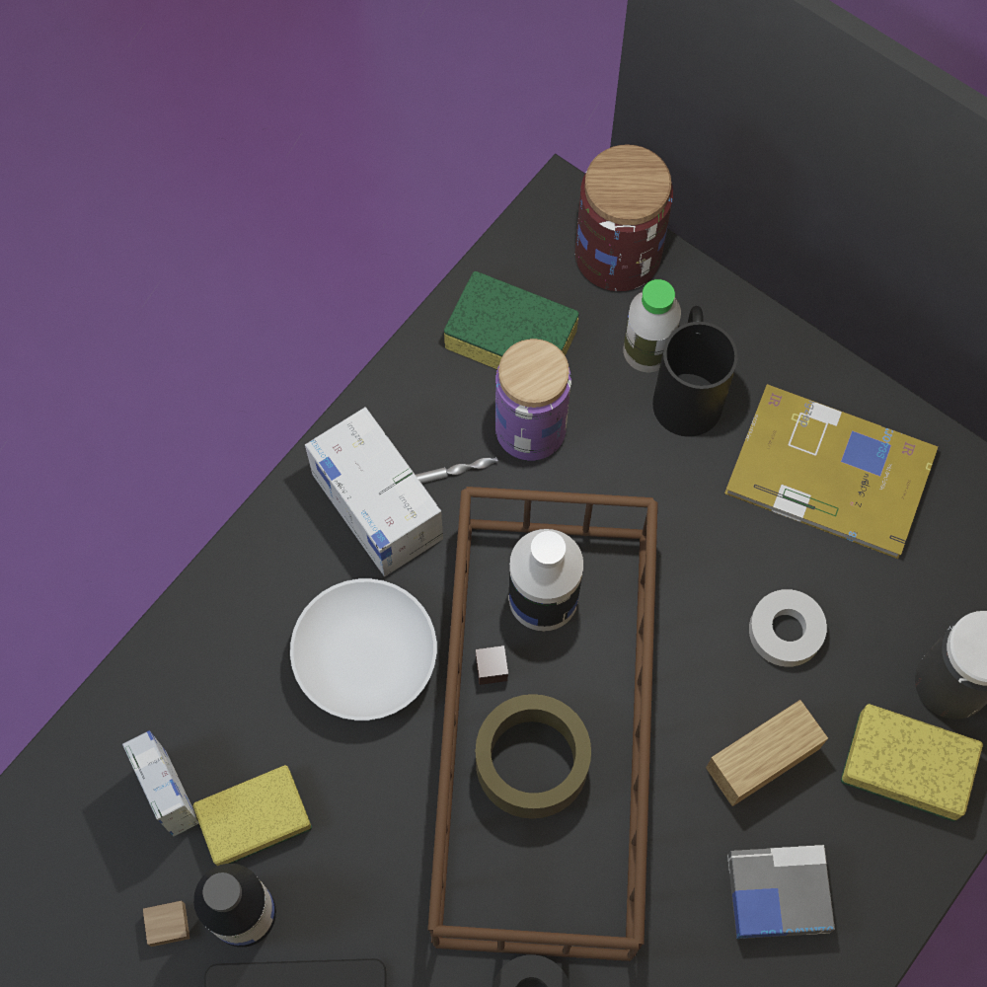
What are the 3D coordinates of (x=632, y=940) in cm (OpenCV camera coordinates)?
(11.5, 37.0, 143.1)

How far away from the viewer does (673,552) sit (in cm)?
165.5

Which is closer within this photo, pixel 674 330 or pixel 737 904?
pixel 737 904

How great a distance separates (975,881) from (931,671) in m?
0.708

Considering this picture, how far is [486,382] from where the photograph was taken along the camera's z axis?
1.719 meters

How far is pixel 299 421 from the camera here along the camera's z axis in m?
2.364

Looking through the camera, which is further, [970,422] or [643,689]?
[970,422]

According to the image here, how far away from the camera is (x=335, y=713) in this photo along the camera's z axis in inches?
61.53

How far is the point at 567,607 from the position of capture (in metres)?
1.580

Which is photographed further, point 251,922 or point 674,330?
point 674,330

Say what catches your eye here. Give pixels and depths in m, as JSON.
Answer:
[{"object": "bottle", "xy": [650, 325], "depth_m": 1.639}]

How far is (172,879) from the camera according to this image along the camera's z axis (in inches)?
60.74

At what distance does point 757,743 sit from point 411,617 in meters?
0.338

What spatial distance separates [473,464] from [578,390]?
133 mm

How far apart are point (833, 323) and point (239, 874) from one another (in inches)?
37.77

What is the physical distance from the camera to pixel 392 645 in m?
1.617

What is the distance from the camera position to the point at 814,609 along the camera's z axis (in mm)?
1615

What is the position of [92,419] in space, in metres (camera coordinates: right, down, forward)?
(-0.549, -0.101, 2.364)
